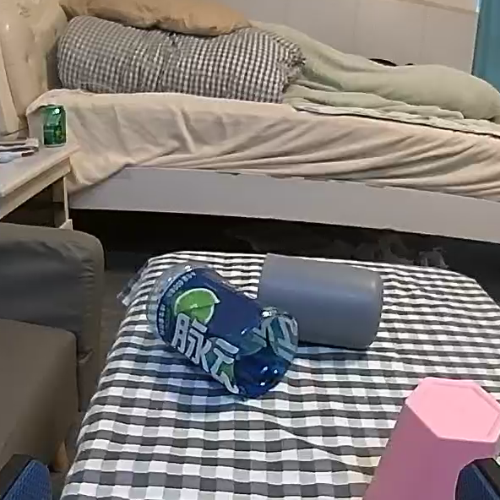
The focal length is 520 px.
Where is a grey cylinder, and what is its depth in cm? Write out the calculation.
Pixel: (334, 300)
Edge pixels: (314, 343), (324, 260)
Size in the image = √((324 − 314)² + (343 − 260)²) = 84 px
Actual size ≈ 7.0 cm
Depth = focal length × actual size ÷ size in the image = 520 × 7.0 ÷ 84 = 43.3 cm
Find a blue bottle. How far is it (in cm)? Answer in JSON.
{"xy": [240, 342], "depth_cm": 34.4}
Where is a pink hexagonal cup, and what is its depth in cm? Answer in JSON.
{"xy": [447, 426], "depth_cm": 21.7}
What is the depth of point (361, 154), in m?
1.460
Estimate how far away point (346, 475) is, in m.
0.312
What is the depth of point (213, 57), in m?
1.544
